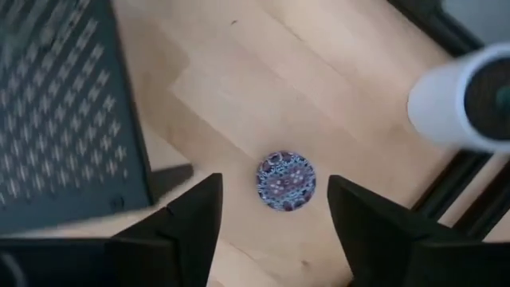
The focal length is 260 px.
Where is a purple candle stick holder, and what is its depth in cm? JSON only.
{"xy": [284, 179], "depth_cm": 26.2}
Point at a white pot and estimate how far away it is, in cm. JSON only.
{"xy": [461, 95], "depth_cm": 23.3}
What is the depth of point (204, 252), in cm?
7.8
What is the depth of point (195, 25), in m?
0.29
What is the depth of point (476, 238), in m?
0.30
